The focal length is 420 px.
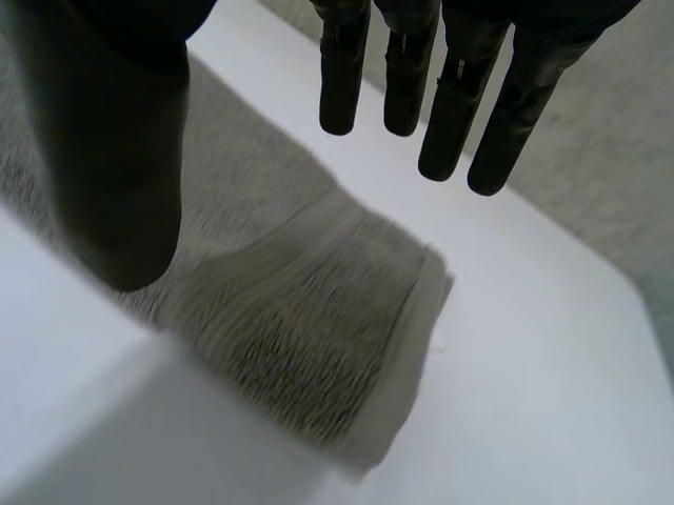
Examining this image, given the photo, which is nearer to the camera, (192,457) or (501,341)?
(192,457)

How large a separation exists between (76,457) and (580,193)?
2.073 feet

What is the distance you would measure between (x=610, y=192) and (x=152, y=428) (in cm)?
61.9

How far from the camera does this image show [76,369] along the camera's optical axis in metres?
0.153

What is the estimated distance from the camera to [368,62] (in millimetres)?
628

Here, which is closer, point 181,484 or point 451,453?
point 181,484

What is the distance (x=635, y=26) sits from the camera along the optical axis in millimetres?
481

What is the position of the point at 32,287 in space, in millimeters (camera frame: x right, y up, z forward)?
(-121, -16, 166)

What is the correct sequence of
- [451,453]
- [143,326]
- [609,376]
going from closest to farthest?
[143,326], [451,453], [609,376]

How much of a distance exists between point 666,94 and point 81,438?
65.0cm

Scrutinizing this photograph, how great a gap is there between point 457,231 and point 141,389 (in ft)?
1.037

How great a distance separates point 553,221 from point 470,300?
363mm

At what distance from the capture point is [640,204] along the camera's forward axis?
54.9 cm

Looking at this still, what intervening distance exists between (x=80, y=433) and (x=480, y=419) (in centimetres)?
20.3

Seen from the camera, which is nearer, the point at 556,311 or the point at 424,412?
the point at 424,412

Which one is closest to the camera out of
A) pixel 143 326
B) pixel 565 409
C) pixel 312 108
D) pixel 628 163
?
pixel 143 326

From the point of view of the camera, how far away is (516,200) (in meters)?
0.572

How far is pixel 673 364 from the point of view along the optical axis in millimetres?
604

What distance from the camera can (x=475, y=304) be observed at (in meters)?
0.321

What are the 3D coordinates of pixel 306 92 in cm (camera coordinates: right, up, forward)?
(-3.1, 18.4, 48.6)

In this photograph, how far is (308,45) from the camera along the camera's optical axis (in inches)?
24.56

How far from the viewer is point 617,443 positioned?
0.290 meters

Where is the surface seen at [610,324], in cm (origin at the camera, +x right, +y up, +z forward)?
(29.0, -7.9, 43.0)
